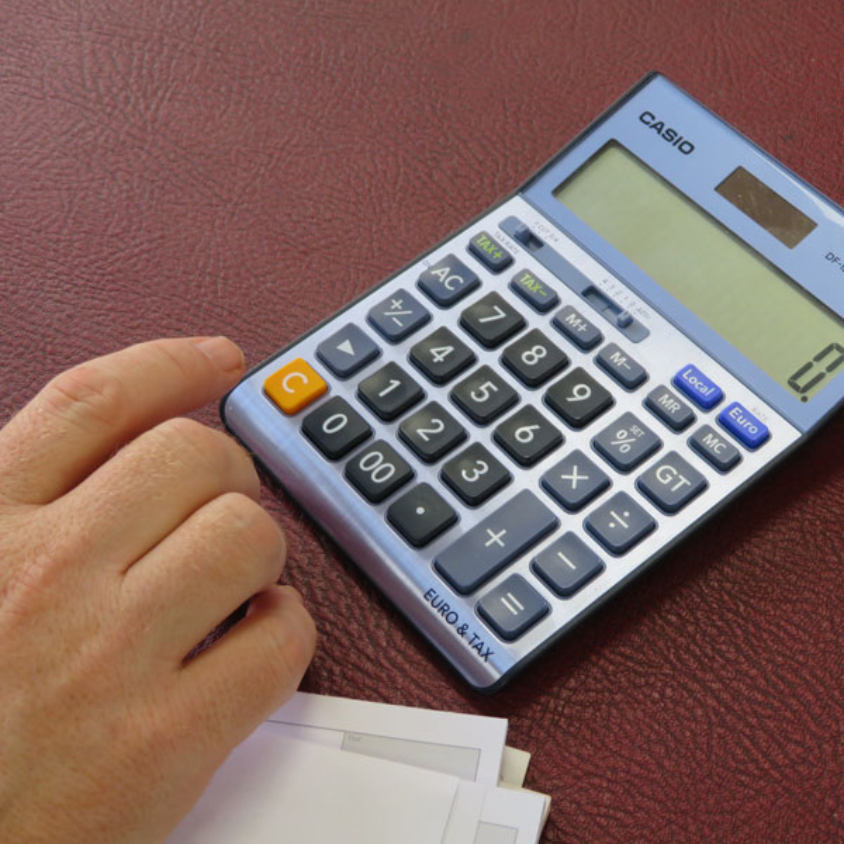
The stack of paper sits 0.400 m from the camera.
The calculator keypad seen at <515, 438> sits 0.444 m from the camera.
The spot at pixel <9, 127> sits 0.522 m from the camera.
